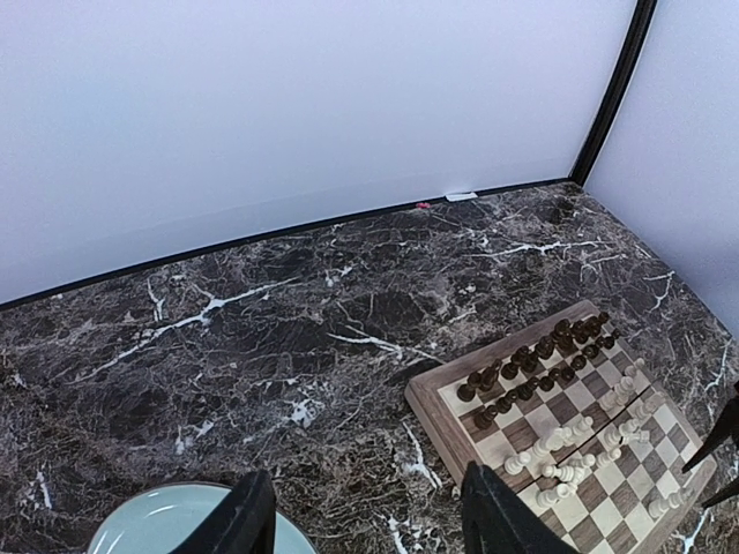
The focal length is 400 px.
Question: Can you tell me which is farther away, the spot at pixel x=233, y=107 or the spot at pixel x=356, y=478?
1: the spot at pixel x=356, y=478
2: the spot at pixel x=233, y=107
Answer: 2

Question: The spot at pixel x=647, y=51 and the spot at pixel x=492, y=312: distance?
1: 0.67 metres
2: 0.47 metres
Answer: 1

Question: The spot at pixel x=492, y=312 — depth?
1: 0.33 metres
2: 0.47 metres
Answer: 2

Question: From where the camera sits, does the spot at pixel x=208, y=375 lie nearer than the spot at pixel x=647, y=51?
1: No
2: Yes
Answer: 2

Question: please estimate depth for the spot at pixel x=599, y=317
1: 0.28 metres
2: 0.19 metres
3: 0.41 metres
4: 0.13 metres
Answer: 3

Question: How far does the camera sit from the spot at pixel x=298, y=251?
1: 0.50 metres
2: 0.26 metres
3: 0.14 metres
4: 0.95 metres
Answer: 1

Question: How far does the spot at pixel x=599, y=317 sit from the spot at pixel x=356, y=478?
1: 0.33 metres
2: 0.09 metres
3: 0.04 metres
4: 0.17 metres
Answer: 1

